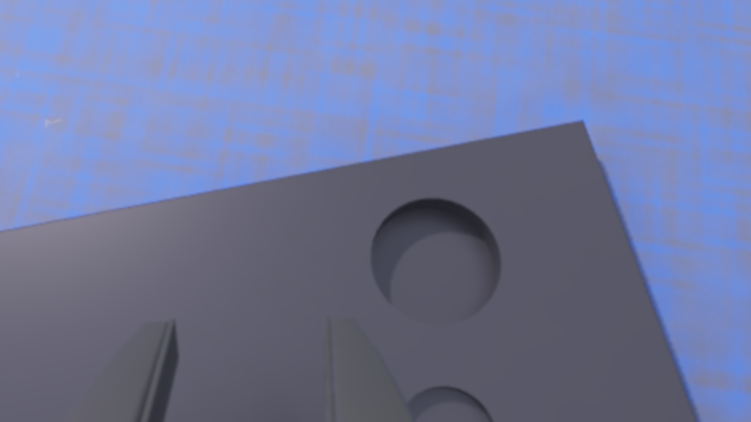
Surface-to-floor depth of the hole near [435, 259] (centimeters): 0.8 cm
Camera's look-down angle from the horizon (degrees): 70°
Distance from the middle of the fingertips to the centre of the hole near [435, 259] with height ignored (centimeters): 5.0 cm
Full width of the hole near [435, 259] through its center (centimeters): 3.2 cm
